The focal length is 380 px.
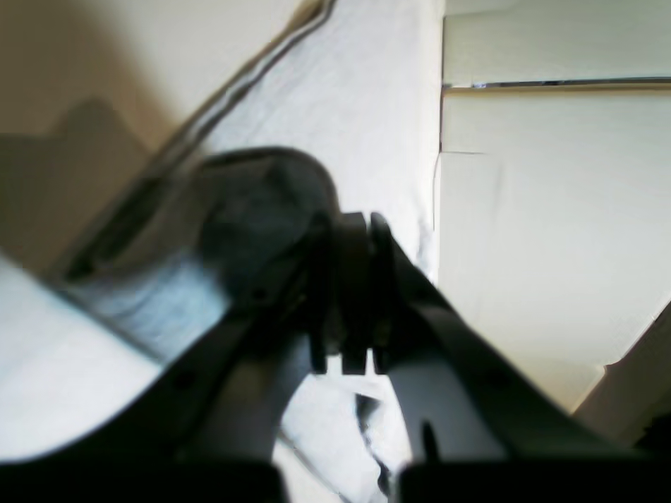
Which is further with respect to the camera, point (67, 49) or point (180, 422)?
point (67, 49)

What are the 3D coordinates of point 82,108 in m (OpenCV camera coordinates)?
(-0.066, -0.037, 0.101)

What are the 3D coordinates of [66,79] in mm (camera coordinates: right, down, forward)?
(-67, -43, 97)

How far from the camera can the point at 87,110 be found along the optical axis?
0.103m

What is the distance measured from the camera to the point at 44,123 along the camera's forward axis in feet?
0.306

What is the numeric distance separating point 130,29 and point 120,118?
0.087ft

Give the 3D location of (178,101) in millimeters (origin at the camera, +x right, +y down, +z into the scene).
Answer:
(-53, -51, 131)

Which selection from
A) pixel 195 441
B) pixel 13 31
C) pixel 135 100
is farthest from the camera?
pixel 135 100

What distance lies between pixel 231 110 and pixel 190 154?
1.28 inches

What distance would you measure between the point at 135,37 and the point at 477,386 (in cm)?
13.0

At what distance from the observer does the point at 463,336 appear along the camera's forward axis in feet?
0.230

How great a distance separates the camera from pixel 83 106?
0.101 meters

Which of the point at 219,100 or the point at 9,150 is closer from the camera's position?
the point at 9,150

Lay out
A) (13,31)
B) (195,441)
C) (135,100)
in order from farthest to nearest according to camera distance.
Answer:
1. (135,100)
2. (13,31)
3. (195,441)

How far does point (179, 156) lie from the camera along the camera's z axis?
0.131m

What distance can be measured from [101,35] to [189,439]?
108mm

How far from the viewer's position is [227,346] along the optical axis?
0.228ft

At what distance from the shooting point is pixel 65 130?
0.098 metres

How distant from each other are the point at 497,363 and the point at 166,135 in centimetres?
11.9

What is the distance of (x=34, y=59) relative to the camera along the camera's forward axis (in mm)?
90

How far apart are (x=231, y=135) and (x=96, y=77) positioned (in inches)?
2.21

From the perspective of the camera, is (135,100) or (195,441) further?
(135,100)

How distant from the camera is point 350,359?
9.6 cm
